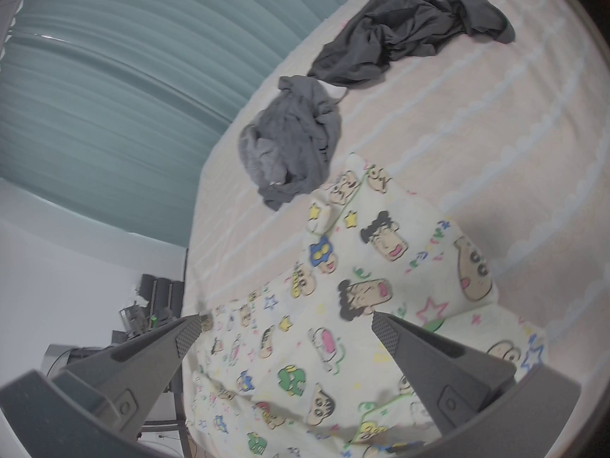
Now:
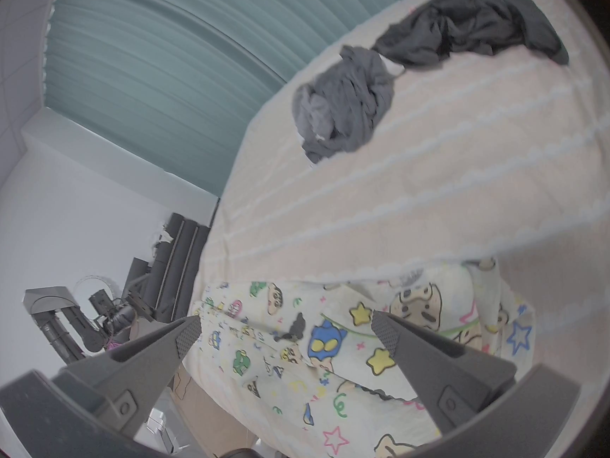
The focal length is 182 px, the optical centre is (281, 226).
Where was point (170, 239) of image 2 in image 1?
[146, 303]
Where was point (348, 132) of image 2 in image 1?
[303, 173]
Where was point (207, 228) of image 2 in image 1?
[181, 282]
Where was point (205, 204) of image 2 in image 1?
[174, 259]
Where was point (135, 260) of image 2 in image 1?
[114, 332]
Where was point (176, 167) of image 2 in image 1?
[137, 226]
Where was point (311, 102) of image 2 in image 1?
[258, 147]
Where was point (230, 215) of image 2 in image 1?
[200, 275]
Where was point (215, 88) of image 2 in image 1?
[162, 140]
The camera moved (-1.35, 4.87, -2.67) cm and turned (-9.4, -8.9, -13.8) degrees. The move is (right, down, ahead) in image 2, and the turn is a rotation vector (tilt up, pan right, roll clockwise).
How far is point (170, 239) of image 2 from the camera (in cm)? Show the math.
Same point in image 1: (146, 303)
Lens distortion: too large to triangulate
Estimated depth ≈ 183.2 cm
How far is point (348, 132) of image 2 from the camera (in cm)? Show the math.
Same point in image 1: (303, 173)
Lens distortion: too large to triangulate
Estimated depth ≈ 28.1 cm
